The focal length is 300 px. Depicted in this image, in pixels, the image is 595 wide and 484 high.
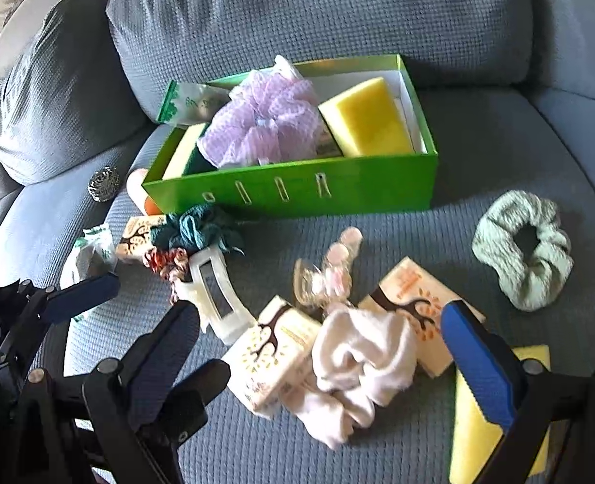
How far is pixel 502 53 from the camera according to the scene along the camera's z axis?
0.926 ft

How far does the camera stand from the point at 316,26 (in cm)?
29.3

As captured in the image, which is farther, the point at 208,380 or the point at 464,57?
the point at 464,57

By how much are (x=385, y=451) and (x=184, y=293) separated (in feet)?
0.623

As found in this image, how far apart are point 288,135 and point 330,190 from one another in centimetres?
6.1

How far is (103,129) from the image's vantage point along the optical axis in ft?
1.479

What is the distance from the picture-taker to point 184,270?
0.822 ft

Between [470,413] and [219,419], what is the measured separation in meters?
0.176

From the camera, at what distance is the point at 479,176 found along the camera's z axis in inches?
10.20

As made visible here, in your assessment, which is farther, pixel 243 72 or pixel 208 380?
pixel 243 72

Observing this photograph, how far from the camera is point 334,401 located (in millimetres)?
165

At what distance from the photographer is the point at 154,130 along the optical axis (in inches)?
19.06

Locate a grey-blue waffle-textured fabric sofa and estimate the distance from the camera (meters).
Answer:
(490,155), 0.272 meters

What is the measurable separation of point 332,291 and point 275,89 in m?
0.188

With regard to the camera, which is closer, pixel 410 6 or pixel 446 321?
pixel 446 321

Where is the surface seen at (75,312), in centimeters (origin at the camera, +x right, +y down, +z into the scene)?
(-13.3, 4.4, 13.8)

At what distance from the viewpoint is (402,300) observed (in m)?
0.188

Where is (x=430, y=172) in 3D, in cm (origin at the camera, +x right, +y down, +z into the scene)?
(10.4, -5.3, 21.3)
